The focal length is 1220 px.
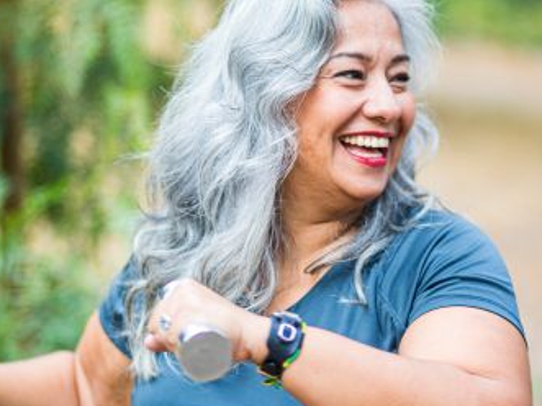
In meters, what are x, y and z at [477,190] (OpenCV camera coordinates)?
(2.16, -0.13, 12.68)

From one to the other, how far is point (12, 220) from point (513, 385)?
1.99 meters

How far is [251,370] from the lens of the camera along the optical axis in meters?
1.99

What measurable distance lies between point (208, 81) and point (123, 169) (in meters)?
1.38

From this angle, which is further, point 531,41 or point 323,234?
point 531,41

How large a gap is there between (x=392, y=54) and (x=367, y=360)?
0.64 metres

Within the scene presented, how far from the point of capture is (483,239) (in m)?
1.96

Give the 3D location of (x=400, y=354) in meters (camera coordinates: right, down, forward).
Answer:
(0.19, 0.23, 1.81)

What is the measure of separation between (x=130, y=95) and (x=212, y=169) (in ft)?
4.10

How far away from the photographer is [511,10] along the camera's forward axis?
72.2ft

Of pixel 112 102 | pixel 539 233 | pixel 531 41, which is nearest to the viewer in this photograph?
pixel 112 102

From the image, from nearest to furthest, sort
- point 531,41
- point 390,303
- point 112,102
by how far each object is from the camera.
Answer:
point 390,303 < point 112,102 < point 531,41

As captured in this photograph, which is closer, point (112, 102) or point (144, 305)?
point (144, 305)

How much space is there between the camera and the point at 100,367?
2.33 metres

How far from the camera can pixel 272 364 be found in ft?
5.41

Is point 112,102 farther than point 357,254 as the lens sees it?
Yes

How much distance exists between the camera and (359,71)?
2.06 m

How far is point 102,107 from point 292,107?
1709mm

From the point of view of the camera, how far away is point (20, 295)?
344 centimetres

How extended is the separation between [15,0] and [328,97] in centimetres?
176

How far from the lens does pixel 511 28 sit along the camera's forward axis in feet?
69.6

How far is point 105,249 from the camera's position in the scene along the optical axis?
393cm

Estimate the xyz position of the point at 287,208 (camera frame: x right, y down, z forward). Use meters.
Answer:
(0.03, 0.01, 2.16)
